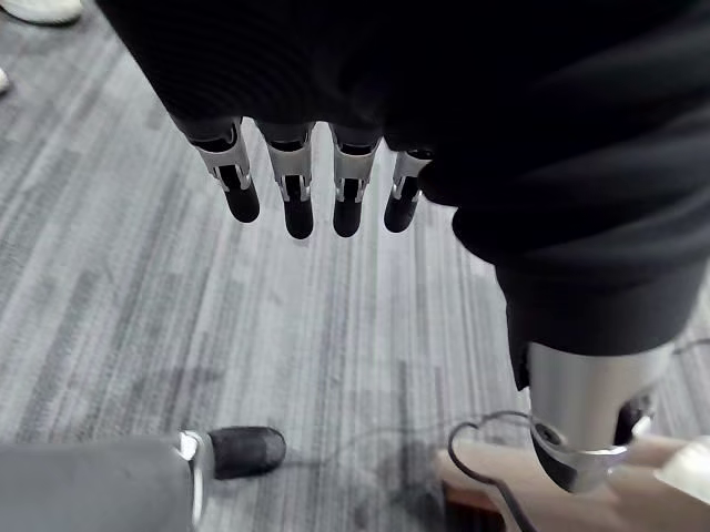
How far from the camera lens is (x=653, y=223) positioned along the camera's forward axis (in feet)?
0.160

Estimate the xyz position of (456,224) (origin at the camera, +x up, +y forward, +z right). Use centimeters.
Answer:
(1.2, 7.3, 2.0)

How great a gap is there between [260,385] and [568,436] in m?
0.535

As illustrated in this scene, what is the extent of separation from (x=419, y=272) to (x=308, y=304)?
0.834ft

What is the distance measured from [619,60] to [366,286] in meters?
0.636

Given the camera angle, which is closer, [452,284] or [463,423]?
[463,423]

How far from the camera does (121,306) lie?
54.3 centimetres

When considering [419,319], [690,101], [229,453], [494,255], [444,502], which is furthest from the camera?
[419,319]

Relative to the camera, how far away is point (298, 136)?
0.387 ft

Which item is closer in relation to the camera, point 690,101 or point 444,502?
point 690,101

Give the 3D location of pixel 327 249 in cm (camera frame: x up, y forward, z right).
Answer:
(5.5, 68.3, -7.4)

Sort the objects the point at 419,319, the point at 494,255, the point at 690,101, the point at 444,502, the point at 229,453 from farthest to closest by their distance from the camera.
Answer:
the point at 419,319 > the point at 444,502 > the point at 229,453 > the point at 494,255 > the point at 690,101

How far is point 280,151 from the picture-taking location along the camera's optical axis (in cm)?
13.1

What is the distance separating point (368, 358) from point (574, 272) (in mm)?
584

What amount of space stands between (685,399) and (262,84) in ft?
3.575

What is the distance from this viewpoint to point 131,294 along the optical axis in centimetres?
55.4

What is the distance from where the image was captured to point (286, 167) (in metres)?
0.144

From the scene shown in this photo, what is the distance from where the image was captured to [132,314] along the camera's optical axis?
54.3cm

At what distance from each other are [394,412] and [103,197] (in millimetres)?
645

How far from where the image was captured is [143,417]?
1.612 feet

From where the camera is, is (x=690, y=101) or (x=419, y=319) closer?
(x=690, y=101)

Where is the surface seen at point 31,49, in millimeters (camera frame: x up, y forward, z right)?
(470, 672, -684)

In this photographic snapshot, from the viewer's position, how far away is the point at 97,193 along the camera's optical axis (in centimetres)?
60.1
